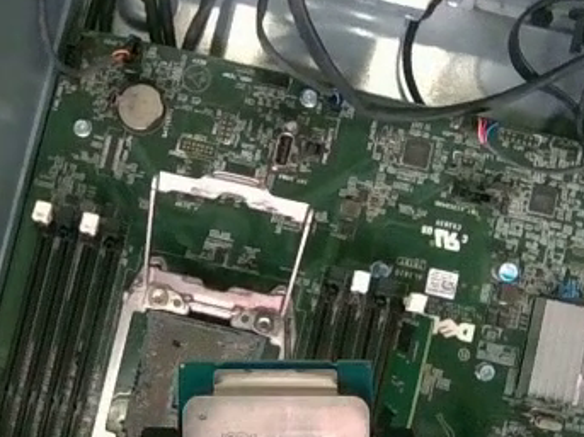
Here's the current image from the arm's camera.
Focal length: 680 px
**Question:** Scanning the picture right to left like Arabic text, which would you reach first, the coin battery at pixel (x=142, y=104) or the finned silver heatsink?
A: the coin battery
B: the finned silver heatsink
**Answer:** B

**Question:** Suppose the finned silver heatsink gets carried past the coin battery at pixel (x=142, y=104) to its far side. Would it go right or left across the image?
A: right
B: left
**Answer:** B

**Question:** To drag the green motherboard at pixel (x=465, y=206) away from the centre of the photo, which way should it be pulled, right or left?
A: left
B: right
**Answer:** B

